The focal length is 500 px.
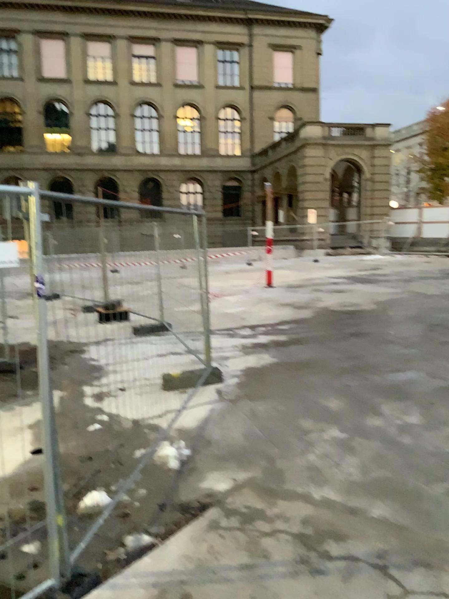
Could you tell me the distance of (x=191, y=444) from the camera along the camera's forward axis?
4211 millimetres

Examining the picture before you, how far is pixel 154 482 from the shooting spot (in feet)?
11.8

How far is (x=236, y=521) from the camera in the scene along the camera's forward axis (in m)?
2.98

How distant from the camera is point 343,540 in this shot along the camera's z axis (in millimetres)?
2732

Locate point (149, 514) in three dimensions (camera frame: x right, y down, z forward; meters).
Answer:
(-0.46, 1.40, 3.13)

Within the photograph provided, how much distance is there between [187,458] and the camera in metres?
3.96

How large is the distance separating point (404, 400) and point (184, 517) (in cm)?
273

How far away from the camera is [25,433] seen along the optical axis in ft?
15.5

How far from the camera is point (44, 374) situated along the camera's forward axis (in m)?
2.21

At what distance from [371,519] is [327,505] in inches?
11.3

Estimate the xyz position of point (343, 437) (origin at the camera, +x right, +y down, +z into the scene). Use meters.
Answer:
(1.00, 1.20, 4.14)

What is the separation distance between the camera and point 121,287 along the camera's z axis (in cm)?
315

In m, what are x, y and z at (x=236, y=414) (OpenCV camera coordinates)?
(0.12, 1.17, 4.79)

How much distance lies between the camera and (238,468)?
374 centimetres
